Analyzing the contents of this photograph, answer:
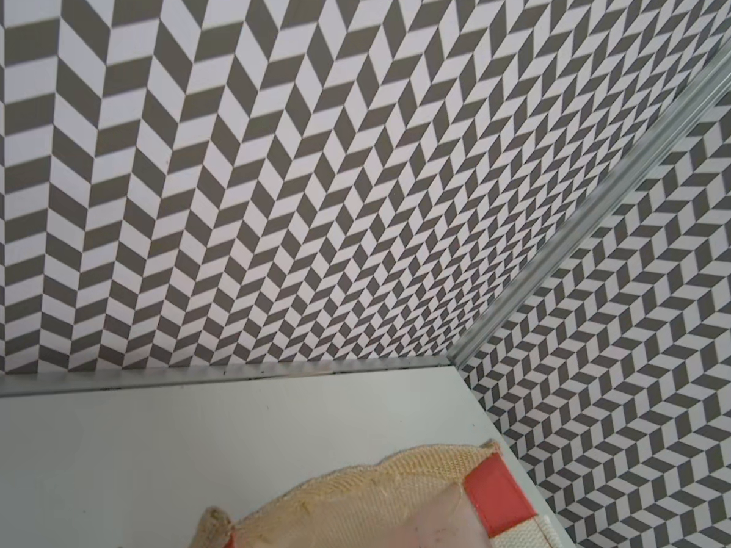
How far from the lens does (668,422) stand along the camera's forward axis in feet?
2.050

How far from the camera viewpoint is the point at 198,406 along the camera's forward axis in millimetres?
454

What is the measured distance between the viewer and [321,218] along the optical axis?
1.374 ft

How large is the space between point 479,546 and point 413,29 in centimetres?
33.9

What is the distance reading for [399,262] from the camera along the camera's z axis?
545mm

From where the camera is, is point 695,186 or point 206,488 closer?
point 206,488

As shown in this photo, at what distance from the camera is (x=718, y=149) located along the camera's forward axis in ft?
2.019

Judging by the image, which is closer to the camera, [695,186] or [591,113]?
[591,113]

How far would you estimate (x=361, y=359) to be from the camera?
669 millimetres

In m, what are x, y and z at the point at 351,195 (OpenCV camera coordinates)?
(-0.016, -0.070, 0.420)

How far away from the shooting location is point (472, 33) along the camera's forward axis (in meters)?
0.371

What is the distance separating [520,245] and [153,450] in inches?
23.12

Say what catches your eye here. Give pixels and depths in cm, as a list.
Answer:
- bag [490, 501]: 24.1 cm

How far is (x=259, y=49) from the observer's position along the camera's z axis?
28.5 centimetres

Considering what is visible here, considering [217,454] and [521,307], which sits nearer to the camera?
[217,454]

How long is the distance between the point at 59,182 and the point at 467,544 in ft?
1.123

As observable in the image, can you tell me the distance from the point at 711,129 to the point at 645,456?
431 millimetres

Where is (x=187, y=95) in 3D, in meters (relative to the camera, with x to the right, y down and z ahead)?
(-0.120, -0.110, 0.277)
